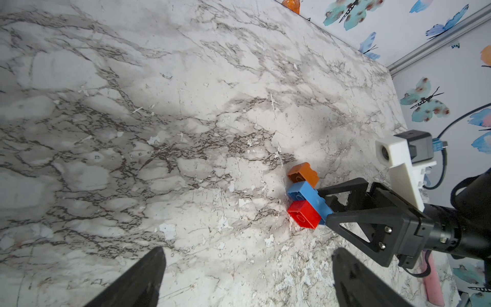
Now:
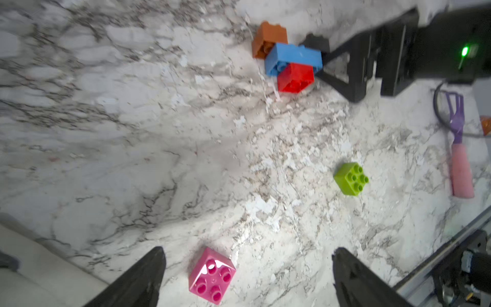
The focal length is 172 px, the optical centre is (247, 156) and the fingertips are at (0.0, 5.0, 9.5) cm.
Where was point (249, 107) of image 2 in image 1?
[277, 226]
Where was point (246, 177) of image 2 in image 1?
[271, 298]
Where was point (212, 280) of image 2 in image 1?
out of view
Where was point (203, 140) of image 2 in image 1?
[239, 261]
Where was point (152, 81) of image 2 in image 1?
[206, 206]
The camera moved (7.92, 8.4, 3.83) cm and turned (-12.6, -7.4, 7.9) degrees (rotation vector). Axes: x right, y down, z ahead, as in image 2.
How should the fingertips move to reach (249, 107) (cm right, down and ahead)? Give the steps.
In image 1: (277, 226)
Lens distortion: small, but non-square pixels can throw off triangulation
Depth ≈ 20.8 cm
Right of the camera ≈ 0.3 cm
Down from the camera ≈ -5.5 cm
Offset = (right, down, depth) - fingertips = (0.3, -5.5, 20.8) - (0.0, 5.0, 9.5) = (0.3, -10.5, 11.3) cm
Would the fingertips close on that exact spot? no
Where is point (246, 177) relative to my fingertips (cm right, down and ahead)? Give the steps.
In image 1: (271, 298)
Lens distortion: small, but non-square pixels can throw off triangulation
Depth ≈ 19.8 cm
Right of the camera = (x - centre x) × depth / focal length = (246 - 247) × 19.8 / 172 = -0.1 cm
Down from the camera = (y - centre y) × depth / focal length = (177 - 156) × 19.8 / 172 = 2.4 cm
Offset = (right, down, depth) - fingertips = (-0.1, 2.4, 19.8) - (0.0, 5.0, 9.5) = (-0.1, -2.6, 10.3) cm
Would the fingertips close on that exact spot? no
